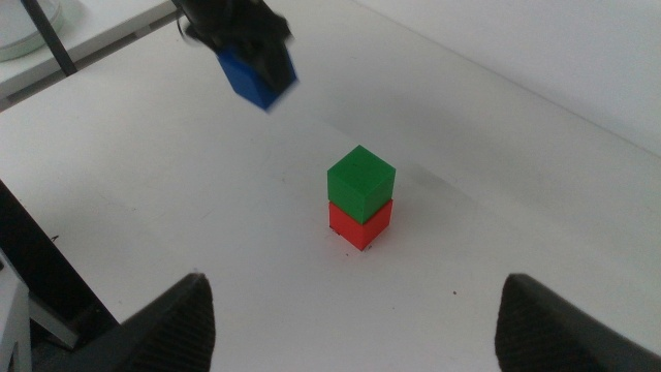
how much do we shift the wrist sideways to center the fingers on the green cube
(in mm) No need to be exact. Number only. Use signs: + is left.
-23

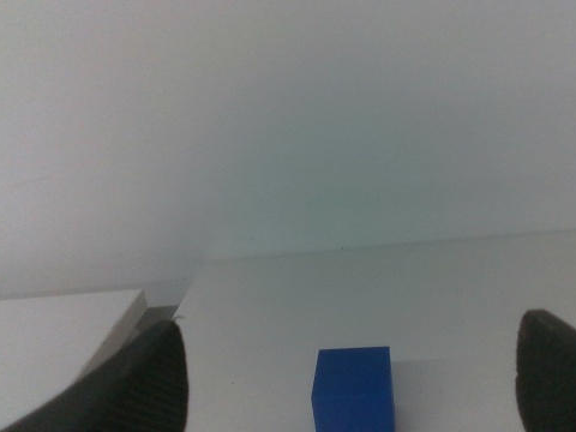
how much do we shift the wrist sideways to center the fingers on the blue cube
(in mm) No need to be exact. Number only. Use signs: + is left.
-9

